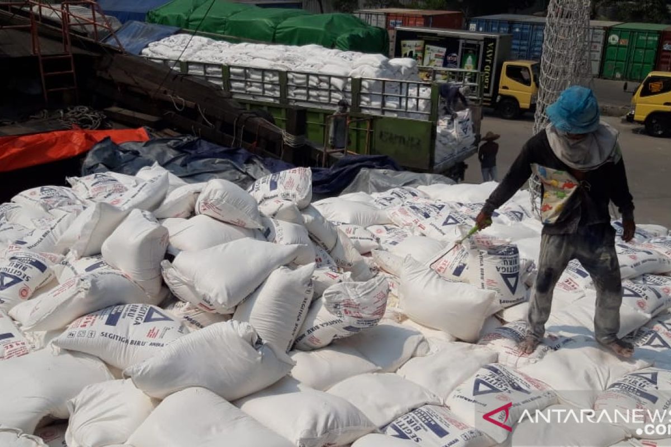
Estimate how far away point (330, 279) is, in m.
3.562
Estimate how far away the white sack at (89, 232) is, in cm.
366.8
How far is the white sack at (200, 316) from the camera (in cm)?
333.0
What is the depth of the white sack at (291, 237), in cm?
390.2
